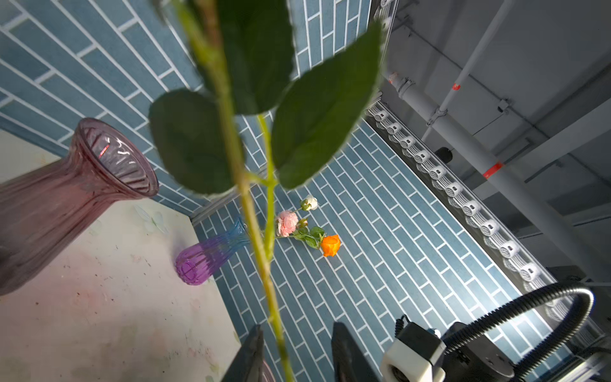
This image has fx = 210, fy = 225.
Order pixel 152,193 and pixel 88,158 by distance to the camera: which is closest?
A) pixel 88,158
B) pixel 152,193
A
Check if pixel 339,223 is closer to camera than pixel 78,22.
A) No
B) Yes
A
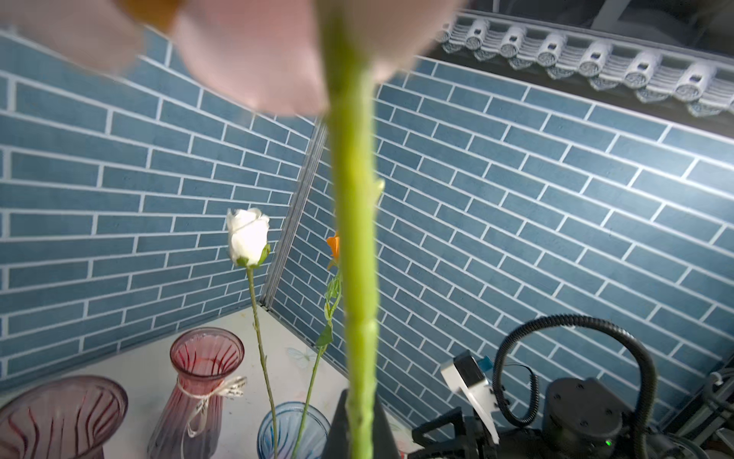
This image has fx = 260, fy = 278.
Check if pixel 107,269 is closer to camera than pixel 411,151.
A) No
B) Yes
B
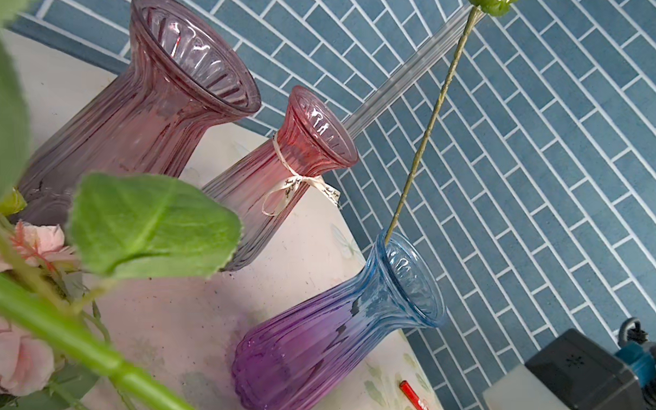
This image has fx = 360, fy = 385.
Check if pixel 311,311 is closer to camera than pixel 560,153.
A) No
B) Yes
B
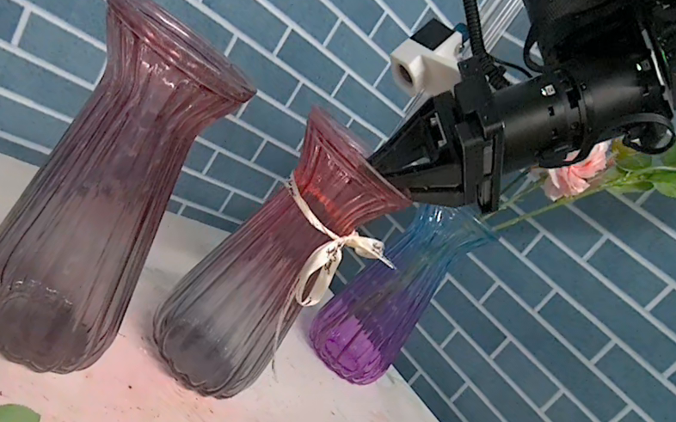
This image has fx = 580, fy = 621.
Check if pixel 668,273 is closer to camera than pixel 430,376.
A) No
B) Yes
B
